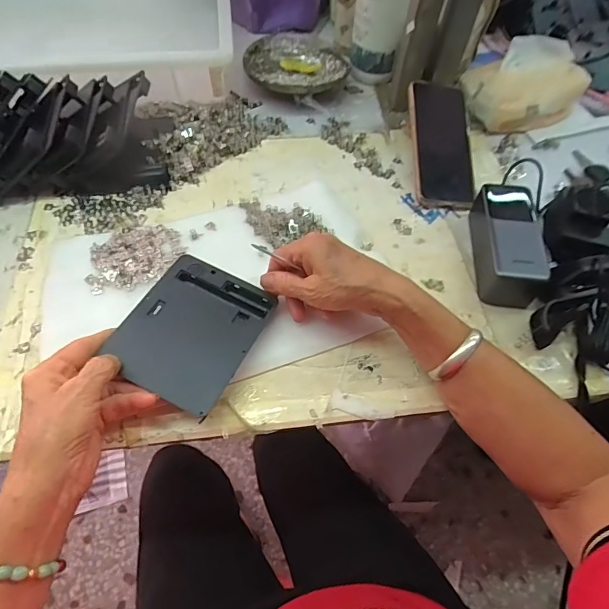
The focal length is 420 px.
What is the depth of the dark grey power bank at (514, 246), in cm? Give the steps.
Endpoints: (501, 184), (516, 308)
True size ≈ 13.1 cm
Apparent size = √((516 - 501)² + (308 - 184)²) = 125 px
Depth = focal length × true size / apparent size = 420 × 13.1 / 125 = 44.0 cm
